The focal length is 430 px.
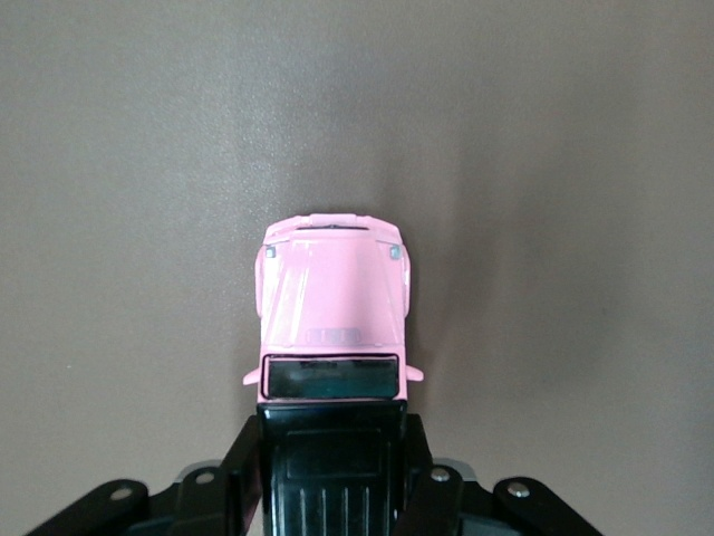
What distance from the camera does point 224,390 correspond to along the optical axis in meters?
0.172

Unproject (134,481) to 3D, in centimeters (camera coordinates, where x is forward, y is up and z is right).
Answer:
(11.2, -5.5, -5.9)

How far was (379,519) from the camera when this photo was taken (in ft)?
0.421

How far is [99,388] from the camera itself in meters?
0.172

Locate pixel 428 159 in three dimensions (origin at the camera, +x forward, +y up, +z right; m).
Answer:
(0.157, 0.041, 0.025)

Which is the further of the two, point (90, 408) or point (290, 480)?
point (90, 408)

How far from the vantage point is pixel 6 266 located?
162 mm

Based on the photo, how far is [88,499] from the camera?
4.12 inches

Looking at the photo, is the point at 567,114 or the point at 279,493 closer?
the point at 279,493

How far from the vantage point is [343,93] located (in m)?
0.152

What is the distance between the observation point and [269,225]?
0.527 ft

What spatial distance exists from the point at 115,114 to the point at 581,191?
172mm

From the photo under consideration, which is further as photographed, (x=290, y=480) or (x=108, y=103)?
(x=108, y=103)

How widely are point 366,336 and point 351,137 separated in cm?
7.2

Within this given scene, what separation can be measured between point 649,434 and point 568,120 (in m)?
0.133

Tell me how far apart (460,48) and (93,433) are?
20.5 cm

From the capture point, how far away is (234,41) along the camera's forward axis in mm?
149
